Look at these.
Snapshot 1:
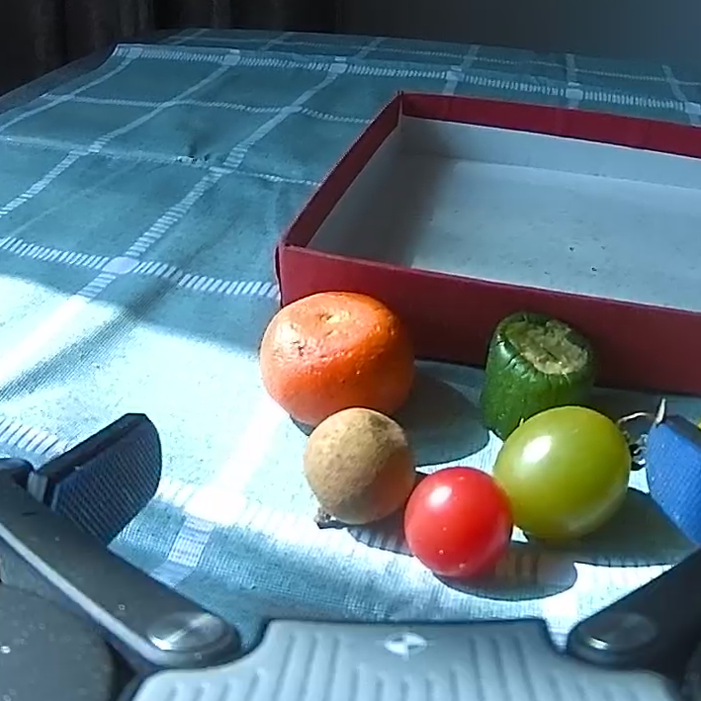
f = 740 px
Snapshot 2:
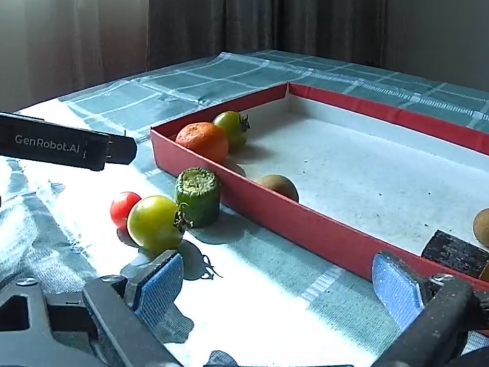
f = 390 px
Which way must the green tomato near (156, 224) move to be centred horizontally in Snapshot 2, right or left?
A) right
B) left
A
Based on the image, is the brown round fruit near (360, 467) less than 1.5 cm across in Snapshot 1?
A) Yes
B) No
B
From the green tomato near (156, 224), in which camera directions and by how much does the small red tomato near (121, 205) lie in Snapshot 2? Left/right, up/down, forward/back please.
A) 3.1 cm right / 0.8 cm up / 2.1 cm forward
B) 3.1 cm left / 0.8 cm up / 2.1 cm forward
B
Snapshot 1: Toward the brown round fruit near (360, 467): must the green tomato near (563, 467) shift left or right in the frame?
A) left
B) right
A
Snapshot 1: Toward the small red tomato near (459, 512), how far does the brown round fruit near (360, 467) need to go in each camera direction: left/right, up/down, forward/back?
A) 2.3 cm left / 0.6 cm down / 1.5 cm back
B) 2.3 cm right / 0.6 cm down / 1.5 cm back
B
